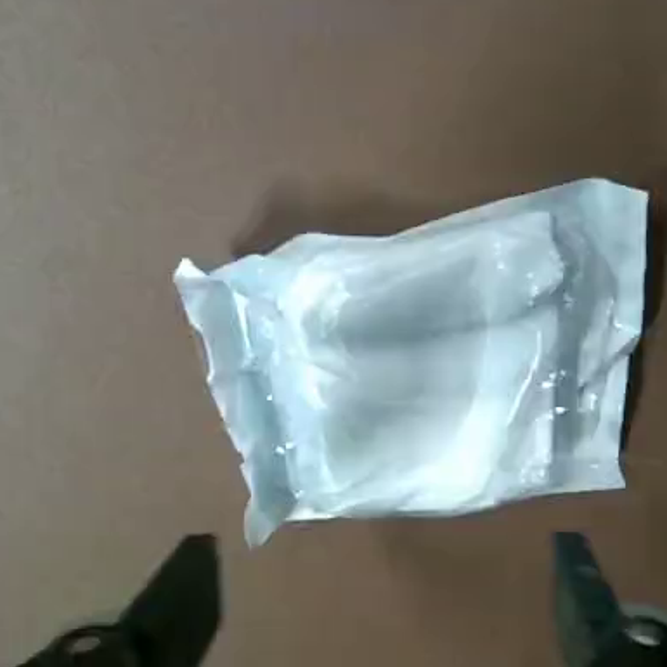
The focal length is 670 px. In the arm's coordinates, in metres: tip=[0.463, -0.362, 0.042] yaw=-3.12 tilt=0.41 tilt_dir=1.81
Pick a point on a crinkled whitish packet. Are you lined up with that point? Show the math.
Crinkled whitish packet: pixel (420, 359)
Spot straight below the gripper: (384, 459)
Error right in the image ≈ 0.011 m
Error up in the image ≈ 0.032 m
Image right, in the arm's axes = (cos(yaw), sin(yaw)) = (cos(-3.12), sin(-3.12)) = (-1.000, -0.022)
Image up, in the arm's axes = (-sin(yaw), cos(yaw)) = (0.022, -1.000)
Move = error right * image right + error up * image up = 0.011 * (-1.000, -0.022) + 0.032 * (0.022, -1.000) = (-0.010, -0.032) m
New position = tip + move = (0.463, -0.362) + (-0.010, -0.032) = (0.453, -0.394) m
Length of the move = sqrt((-0.010)^2 + (-0.032)^2) = 0.034 m
Lined up (within 0.02 m)? 0.034 >= 0.02, so no
